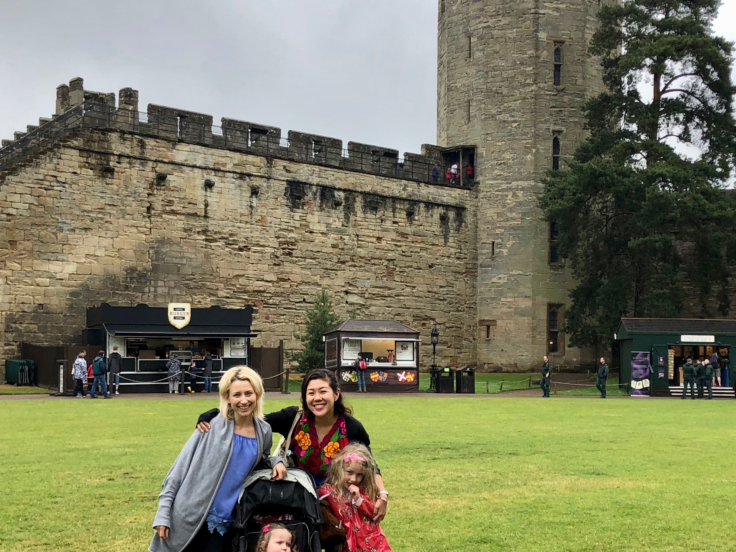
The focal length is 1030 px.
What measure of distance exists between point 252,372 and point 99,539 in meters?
3.24

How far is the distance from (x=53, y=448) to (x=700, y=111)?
3043cm

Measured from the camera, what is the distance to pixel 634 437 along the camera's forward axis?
588 inches

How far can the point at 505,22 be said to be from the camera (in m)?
40.3

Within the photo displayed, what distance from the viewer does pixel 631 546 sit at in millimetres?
6938

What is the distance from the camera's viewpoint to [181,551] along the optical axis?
4588 millimetres

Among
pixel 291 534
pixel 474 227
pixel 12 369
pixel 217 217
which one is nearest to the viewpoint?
pixel 291 534

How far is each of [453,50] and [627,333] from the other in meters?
15.3

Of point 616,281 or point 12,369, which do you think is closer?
point 12,369

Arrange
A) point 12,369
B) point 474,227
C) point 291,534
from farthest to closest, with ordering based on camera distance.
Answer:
point 474,227, point 12,369, point 291,534

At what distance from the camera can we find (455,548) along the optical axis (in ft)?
22.9

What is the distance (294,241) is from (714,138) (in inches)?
621

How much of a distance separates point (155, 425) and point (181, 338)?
13.5 meters

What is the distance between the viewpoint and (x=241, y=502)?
14.9ft

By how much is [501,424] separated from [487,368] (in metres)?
23.7

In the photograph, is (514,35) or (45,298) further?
(514,35)

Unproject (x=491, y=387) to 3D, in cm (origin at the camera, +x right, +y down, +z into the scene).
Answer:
(419, 376, 3455)

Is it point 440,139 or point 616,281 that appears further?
point 440,139

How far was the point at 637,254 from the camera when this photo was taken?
36.7 metres

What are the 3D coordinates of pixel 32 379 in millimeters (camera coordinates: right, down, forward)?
(-9855, 3050, 30659)

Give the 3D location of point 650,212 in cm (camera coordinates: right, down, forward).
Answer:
(982, -221, 3541)

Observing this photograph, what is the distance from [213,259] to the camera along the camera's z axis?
35727mm

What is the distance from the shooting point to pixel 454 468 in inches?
439
